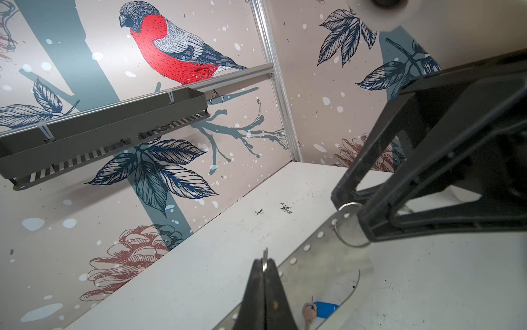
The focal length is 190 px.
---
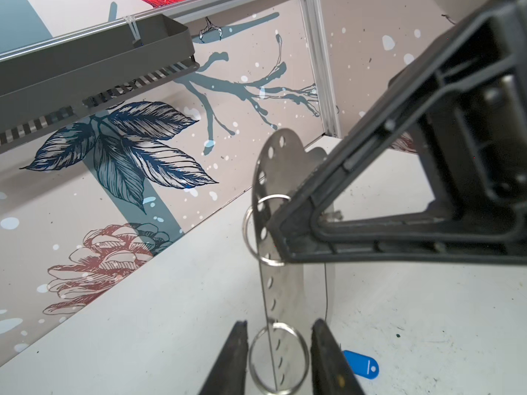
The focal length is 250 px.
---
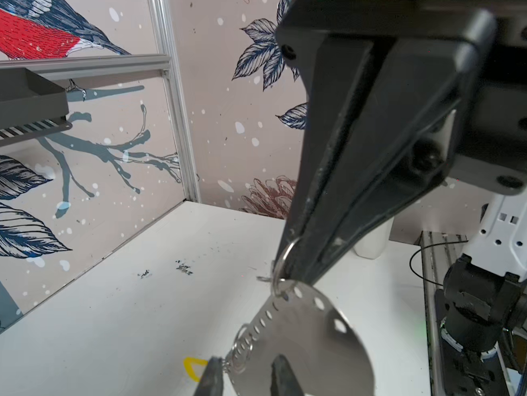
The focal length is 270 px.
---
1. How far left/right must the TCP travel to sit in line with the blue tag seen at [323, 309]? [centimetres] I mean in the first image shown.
right by 10.4 cm
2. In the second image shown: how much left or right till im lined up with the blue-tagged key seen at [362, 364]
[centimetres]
right by 10.7 cm
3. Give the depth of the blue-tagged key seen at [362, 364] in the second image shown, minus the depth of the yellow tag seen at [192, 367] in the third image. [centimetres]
-12.1 cm
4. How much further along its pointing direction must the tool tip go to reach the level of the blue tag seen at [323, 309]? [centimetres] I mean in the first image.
approximately 10.9 cm
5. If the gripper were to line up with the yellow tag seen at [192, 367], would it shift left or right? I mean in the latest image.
left
